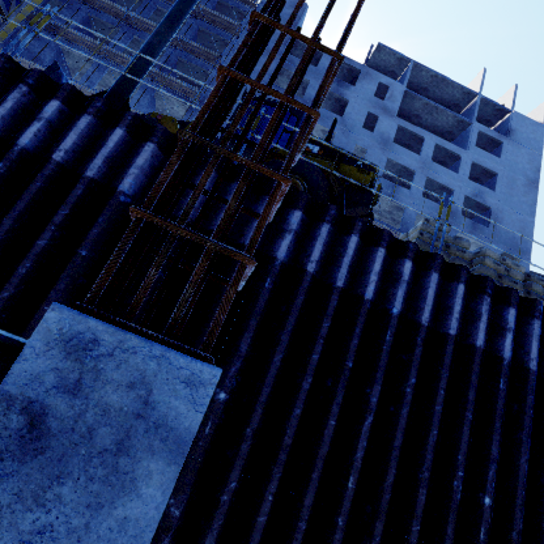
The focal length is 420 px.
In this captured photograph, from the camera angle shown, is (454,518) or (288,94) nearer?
(288,94)

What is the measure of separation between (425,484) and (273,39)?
3901cm

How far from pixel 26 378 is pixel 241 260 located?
776mm

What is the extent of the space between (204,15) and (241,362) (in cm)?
3755

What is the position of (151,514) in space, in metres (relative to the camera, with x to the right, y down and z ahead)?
(-0.35, 0.71, 1.40)

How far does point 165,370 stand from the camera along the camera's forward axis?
1495 millimetres

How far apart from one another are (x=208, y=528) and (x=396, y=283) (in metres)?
4.10

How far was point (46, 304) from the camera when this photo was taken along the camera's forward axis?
5649 mm

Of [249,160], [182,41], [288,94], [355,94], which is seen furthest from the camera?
[355,94]

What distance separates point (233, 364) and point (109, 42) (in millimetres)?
40278

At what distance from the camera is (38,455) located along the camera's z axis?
1.38 m

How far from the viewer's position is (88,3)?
33.1m

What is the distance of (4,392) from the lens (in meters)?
1.40

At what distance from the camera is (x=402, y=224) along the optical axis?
34.3m

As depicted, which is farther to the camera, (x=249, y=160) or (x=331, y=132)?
(x=331, y=132)

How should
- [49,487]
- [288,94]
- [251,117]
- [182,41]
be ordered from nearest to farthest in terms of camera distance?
[49,487] < [288,94] < [251,117] < [182,41]

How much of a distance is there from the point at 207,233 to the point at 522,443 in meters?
5.69

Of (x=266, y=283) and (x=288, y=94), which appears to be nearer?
(x=288, y=94)

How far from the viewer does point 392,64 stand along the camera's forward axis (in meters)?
40.6

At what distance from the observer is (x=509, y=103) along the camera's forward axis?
135ft

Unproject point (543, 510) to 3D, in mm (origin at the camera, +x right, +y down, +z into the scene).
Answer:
(3957, 3401, 6263)

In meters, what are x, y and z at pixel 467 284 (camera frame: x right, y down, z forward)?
(3.37, 0.18, 6.99)

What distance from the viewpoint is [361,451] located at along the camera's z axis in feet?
19.5
